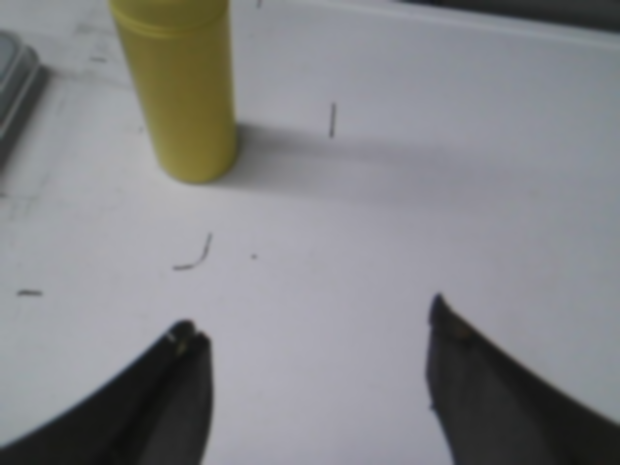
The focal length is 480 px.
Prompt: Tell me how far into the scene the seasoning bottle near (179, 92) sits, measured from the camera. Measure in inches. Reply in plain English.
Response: The distance between the lens and the seasoning bottle near (179, 92) is 11.1 inches.

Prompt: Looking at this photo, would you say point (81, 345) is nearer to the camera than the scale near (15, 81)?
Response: Yes.

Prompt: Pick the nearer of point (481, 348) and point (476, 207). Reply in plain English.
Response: Measured from the camera, the closer of point (481, 348) and point (476, 207) is point (481, 348).

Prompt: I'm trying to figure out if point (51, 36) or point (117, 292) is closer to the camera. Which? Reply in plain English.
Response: Out of point (51, 36) and point (117, 292), closest to the camera is point (117, 292).

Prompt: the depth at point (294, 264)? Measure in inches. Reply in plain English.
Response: In this image, the depth of point (294, 264) is roughly 13.5 inches.

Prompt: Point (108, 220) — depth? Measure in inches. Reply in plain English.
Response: Point (108, 220) lies at roughly 13.6 inches from the camera.

